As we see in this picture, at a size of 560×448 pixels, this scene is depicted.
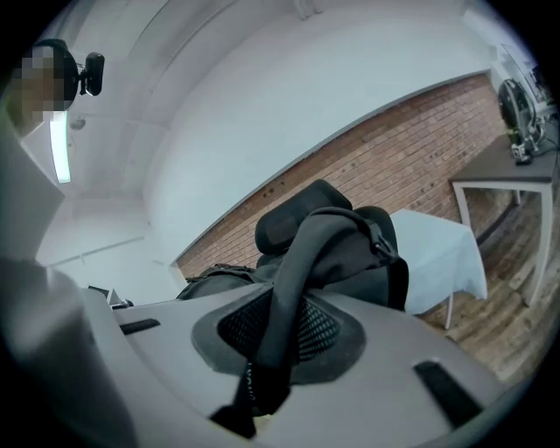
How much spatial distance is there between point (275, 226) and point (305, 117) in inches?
30.54

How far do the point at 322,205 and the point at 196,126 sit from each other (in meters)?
1.553

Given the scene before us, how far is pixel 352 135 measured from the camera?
30.32 inches

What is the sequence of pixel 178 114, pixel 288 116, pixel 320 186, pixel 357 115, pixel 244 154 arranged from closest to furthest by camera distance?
pixel 320 186
pixel 357 115
pixel 288 116
pixel 244 154
pixel 178 114

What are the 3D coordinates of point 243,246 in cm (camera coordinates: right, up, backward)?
(-38.3, -26.1, -129.4)

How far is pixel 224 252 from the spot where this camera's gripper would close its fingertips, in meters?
1.497

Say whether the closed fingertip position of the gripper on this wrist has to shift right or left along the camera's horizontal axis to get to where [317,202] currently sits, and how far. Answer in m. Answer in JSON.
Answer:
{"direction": "right", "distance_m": 0.116}

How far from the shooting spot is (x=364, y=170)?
0.797 m

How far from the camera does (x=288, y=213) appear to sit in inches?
17.83

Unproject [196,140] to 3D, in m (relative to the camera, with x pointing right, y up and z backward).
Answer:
(-0.879, 0.828, -1.102)

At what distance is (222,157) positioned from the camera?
1.024m

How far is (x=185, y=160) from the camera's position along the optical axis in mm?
1205

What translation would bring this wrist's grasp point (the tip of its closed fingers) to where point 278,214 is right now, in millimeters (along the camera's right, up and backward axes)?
(-3, 74, -367)

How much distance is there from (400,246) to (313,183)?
46.3 centimetres

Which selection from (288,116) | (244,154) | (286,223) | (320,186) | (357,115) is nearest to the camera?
(320,186)

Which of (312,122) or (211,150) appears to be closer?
(312,122)

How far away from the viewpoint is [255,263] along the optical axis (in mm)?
1282

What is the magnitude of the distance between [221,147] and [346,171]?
103.6 cm

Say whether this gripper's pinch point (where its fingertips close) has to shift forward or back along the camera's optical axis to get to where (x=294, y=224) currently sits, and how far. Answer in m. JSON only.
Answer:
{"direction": "forward", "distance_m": 0.334}

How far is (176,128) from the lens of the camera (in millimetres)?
1205

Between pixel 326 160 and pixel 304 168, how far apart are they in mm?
169

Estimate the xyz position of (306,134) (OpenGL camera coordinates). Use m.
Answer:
(0.164, 0.564, -0.766)

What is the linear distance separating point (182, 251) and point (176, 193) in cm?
79.8

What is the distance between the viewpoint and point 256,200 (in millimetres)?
1137

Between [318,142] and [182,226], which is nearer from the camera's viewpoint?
[318,142]

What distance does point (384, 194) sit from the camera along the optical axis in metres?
0.776
